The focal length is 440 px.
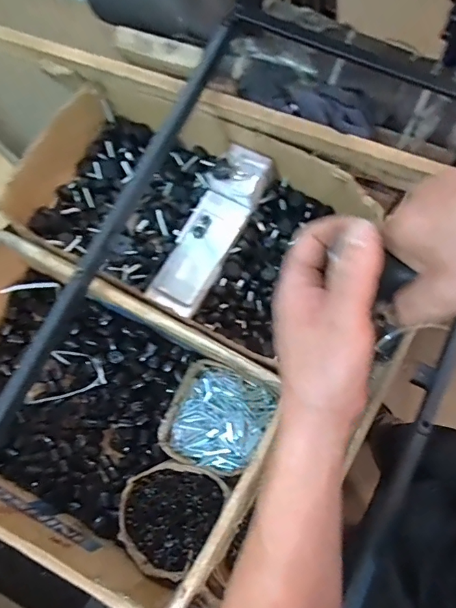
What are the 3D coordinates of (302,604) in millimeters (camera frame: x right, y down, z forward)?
(50, 204, 272)

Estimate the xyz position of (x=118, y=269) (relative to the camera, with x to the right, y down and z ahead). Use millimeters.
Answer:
(-190, -55, 824)

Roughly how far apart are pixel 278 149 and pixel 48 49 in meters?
0.40

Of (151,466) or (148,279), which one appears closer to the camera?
(151,466)

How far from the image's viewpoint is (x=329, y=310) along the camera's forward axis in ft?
0.90

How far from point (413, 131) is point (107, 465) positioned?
72.8 cm

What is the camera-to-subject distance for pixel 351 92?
28.17 inches

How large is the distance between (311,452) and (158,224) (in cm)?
64.0

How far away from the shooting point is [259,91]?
76.3 centimetres

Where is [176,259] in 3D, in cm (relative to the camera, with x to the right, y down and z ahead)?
(-8.3, -7.0, 77.0)

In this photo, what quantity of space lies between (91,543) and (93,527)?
0.05 metres

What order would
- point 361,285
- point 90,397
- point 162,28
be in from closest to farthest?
point 361,285 → point 90,397 → point 162,28

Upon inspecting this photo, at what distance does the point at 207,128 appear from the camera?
881 mm

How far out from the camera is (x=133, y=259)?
818mm

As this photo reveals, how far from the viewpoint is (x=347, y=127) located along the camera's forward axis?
2.319 ft

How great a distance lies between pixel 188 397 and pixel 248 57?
0.56 m

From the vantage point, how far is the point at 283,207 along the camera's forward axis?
0.81 m

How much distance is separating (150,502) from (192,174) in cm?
57.7

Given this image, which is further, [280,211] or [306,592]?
[280,211]

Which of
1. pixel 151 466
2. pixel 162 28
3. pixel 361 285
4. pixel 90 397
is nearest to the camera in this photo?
pixel 361 285

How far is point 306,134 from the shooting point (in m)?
0.73

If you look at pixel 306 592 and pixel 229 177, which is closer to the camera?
pixel 306 592

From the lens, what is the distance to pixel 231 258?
0.77 meters
